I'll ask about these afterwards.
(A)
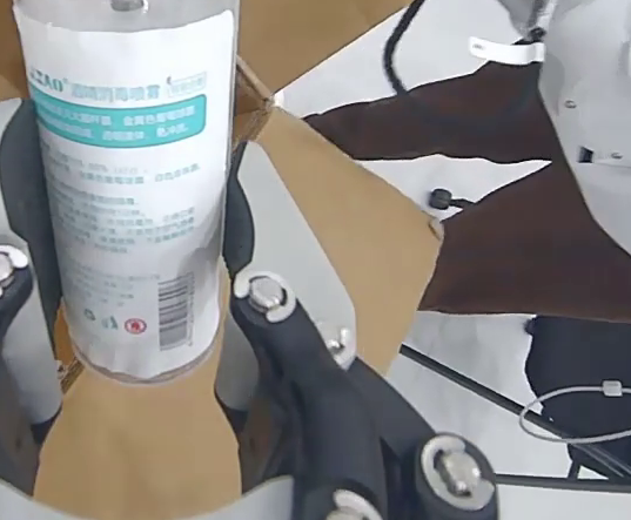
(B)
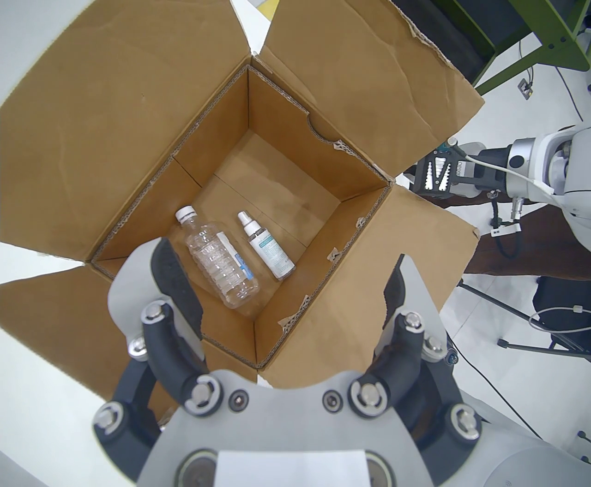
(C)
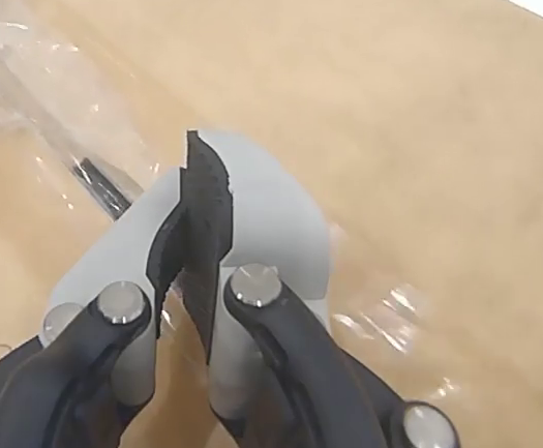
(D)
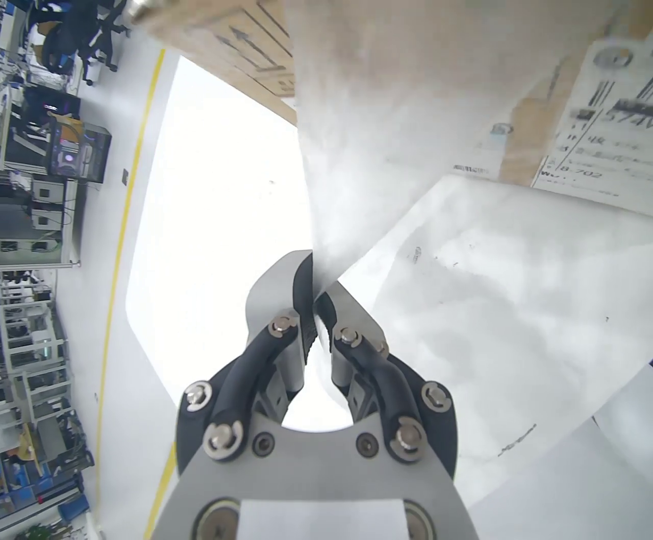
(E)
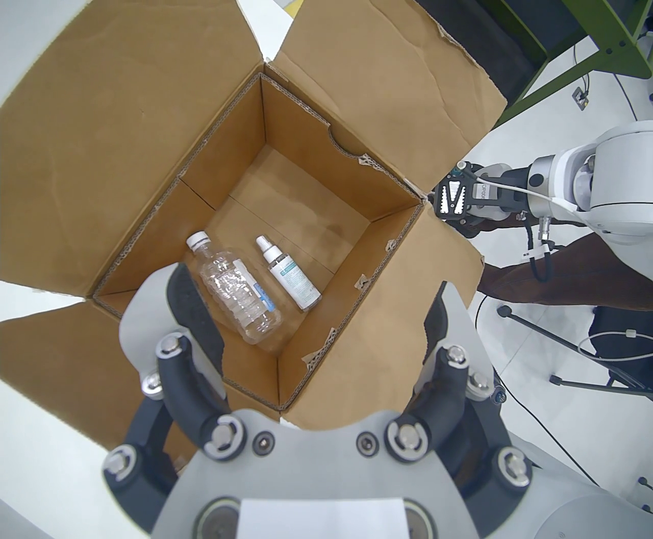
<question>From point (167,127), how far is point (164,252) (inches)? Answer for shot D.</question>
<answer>7.8</answer>
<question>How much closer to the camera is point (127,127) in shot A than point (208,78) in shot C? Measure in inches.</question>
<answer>2.2</answer>
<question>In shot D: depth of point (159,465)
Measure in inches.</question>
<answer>70.6</answer>
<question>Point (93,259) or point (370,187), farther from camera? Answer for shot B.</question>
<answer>point (370,187)</answer>
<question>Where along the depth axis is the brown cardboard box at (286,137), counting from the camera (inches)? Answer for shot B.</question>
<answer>13.9</answer>
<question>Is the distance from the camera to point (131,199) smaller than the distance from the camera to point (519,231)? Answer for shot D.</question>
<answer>no</answer>
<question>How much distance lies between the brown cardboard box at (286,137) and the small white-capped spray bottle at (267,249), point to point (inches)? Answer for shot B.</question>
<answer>7.4</answer>
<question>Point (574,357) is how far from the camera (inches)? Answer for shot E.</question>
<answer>53.1</answer>
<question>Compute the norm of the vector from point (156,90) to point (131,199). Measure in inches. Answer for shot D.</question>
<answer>32.0</answer>
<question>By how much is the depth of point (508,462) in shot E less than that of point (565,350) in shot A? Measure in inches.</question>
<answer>49.9</answer>
